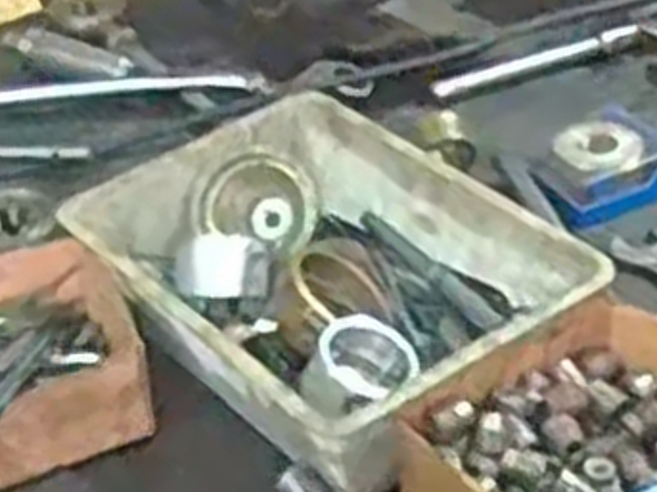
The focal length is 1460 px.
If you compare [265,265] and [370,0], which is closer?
[265,265]

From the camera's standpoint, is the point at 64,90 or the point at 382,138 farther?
the point at 64,90

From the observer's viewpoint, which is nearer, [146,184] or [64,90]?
[146,184]

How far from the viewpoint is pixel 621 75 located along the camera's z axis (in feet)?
3.193

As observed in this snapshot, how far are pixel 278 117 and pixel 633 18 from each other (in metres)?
0.309

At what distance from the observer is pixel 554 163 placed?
84.1 centimetres

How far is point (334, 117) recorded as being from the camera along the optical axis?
0.828 metres

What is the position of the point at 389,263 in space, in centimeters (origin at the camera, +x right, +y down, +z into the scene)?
(3.3, 0.9, 78.8)

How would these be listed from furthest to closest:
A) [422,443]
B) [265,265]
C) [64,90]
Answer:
[64,90]
[265,265]
[422,443]

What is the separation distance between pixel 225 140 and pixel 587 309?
23.1cm

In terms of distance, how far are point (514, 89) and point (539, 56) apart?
0.046 metres

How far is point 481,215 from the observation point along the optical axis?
2.451 ft

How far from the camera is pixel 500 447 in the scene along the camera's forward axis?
64.4cm

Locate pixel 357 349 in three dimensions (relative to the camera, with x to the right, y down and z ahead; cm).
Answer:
(1.3, 4.8, 68.5)

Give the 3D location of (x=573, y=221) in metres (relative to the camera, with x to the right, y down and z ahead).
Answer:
(0.138, -0.014, 0.827)

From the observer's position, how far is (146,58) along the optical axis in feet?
3.402

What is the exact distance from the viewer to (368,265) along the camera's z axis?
75.6cm

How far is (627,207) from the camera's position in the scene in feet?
2.732

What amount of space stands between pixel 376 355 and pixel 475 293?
0.259ft

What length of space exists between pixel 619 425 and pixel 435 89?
0.364m

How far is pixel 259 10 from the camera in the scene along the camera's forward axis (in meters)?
1.104

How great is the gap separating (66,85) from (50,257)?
10.04 inches

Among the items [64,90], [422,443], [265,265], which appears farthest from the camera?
[64,90]
